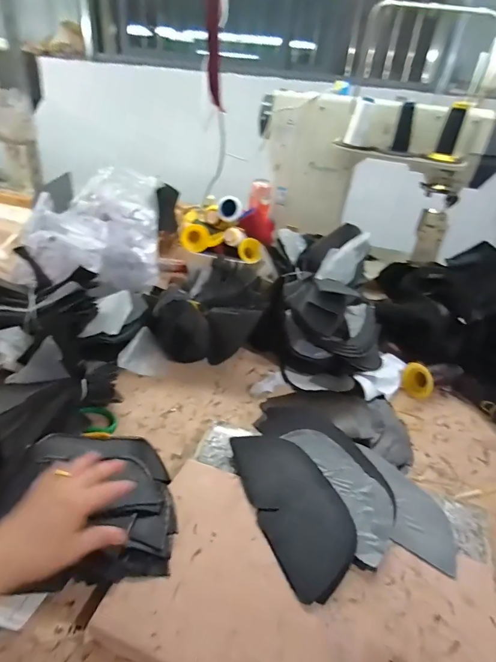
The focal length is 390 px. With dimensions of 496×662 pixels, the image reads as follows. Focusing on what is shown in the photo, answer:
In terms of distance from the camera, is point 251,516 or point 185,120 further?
point 185,120

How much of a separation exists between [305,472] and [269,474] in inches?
1.84

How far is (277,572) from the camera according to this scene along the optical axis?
424 mm

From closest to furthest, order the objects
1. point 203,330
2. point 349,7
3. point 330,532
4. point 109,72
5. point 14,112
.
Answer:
point 330,532
point 203,330
point 14,112
point 109,72
point 349,7

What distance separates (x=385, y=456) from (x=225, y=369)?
0.317m

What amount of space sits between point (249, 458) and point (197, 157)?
1462 mm

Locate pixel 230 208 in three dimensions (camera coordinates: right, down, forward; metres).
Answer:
(-0.042, -0.289, 0.913)

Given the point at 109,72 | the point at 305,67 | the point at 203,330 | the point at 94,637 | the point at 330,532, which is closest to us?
the point at 94,637

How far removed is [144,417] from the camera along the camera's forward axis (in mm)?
627

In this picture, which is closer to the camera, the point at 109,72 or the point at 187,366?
the point at 187,366

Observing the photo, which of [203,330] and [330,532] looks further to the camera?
[203,330]

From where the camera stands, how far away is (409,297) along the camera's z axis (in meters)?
0.817

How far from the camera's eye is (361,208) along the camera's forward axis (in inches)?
44.23

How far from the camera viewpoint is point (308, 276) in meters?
0.746

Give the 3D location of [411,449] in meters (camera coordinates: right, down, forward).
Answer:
(0.253, 0.184, 0.603)

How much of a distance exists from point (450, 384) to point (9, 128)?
1.066 metres

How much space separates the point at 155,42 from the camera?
220.5cm

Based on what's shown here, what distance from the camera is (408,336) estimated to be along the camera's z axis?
30.07 inches

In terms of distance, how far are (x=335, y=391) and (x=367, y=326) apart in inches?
6.28

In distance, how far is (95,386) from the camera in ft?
1.993

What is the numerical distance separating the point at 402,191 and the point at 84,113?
3.671 feet

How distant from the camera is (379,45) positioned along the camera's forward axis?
1901 millimetres

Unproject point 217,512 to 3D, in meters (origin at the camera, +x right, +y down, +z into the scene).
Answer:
(-0.038, 0.225, 0.484)
